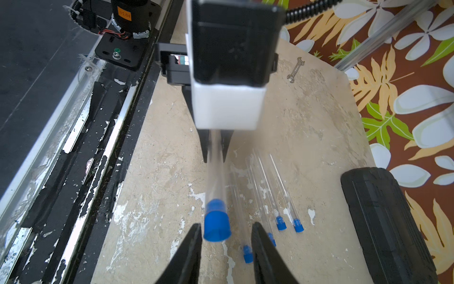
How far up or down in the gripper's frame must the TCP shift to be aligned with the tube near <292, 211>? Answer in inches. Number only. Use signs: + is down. 7.3
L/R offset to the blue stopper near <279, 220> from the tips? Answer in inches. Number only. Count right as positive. 4.0
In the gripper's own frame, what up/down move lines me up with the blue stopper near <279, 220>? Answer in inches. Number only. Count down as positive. 7.0
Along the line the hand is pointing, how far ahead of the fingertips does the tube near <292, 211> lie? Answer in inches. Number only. 7.0
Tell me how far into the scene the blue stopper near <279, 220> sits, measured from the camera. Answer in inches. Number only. 12.1
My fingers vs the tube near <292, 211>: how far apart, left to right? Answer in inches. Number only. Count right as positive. 5.5
